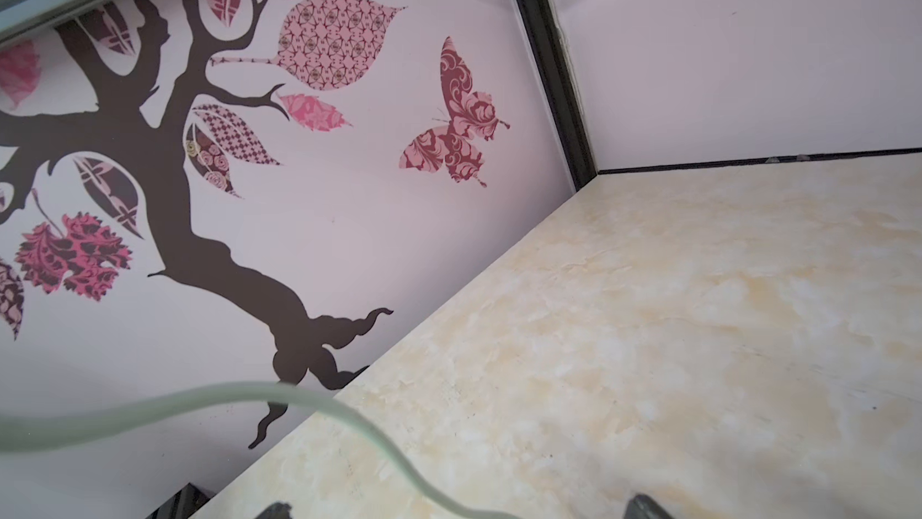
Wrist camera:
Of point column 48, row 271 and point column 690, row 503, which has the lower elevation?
Point column 690, row 503
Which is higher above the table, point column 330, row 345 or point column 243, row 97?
Point column 243, row 97
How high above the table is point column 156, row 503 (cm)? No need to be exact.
0 centimeters
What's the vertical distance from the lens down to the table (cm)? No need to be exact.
23 centimeters
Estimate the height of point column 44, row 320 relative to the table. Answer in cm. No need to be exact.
23 centimeters
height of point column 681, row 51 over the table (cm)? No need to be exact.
12 centimeters
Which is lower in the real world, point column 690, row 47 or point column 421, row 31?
Point column 690, row 47
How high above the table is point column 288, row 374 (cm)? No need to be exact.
3 centimeters
